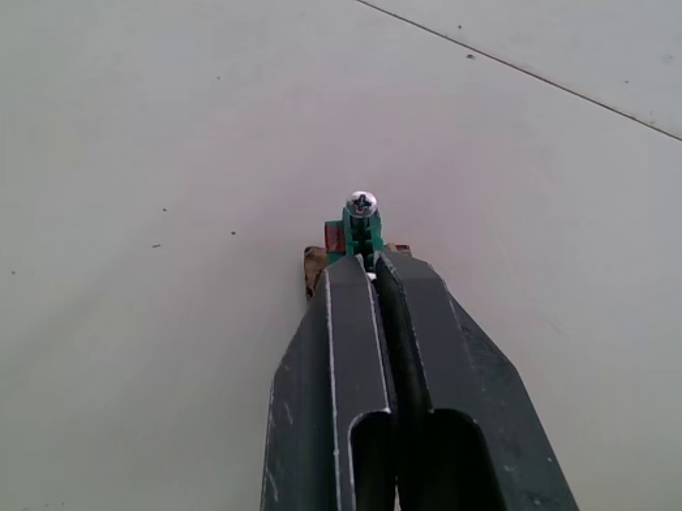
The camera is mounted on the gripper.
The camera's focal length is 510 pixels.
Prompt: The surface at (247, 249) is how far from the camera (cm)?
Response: 14

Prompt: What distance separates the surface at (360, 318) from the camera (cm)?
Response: 7

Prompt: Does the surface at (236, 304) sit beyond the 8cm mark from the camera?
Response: Yep.

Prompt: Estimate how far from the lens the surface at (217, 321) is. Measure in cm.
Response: 12

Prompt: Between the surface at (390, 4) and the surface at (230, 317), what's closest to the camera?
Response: surface at (230, 317)

